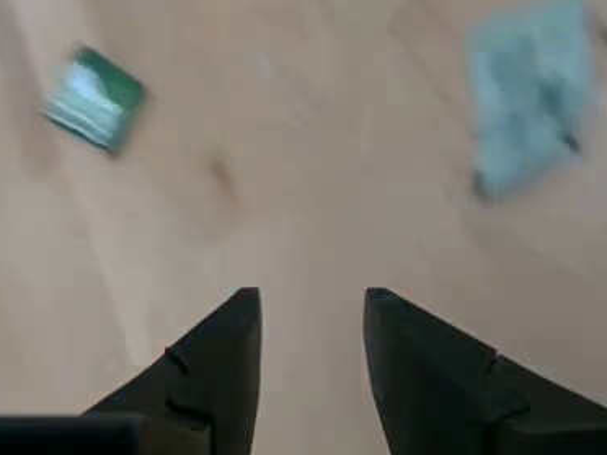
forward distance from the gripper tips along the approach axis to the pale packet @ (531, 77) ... 6.1 cm
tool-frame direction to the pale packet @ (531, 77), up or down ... up
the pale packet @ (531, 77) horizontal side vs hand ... right
